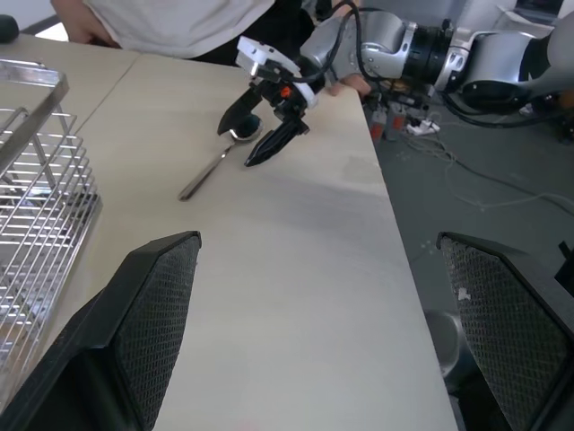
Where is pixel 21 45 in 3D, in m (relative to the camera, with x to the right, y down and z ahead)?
(-0.456, -0.299, 0.601)

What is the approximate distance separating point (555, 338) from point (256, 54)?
37.1 centimetres

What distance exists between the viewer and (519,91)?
320mm

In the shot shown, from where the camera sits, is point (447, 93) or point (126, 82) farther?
point (126, 82)

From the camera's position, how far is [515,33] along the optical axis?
320 mm

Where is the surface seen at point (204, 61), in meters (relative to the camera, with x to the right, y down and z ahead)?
(-0.163, -0.310, 0.692)

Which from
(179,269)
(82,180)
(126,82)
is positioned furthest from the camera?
(126,82)

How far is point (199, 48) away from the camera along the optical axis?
0.67 metres

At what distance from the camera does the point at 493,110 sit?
0.35 m

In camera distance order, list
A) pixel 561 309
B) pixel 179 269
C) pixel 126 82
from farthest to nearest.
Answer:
pixel 126 82, pixel 179 269, pixel 561 309

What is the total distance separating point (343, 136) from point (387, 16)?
0.632 feet

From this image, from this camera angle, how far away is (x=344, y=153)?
1.602 feet

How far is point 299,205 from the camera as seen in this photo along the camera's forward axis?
394 mm

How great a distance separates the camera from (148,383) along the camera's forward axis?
68 mm

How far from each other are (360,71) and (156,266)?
36.5cm

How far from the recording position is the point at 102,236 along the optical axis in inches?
12.54

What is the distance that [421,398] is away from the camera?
10.21 inches

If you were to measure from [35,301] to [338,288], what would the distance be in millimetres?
239

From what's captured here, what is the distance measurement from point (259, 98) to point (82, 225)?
23.5 cm

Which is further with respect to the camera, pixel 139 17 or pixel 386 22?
pixel 139 17

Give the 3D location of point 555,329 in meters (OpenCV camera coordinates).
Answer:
(0.046, 0.019, 0.060)

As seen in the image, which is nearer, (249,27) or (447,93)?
(447,93)

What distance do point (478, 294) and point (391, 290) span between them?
0.25 metres
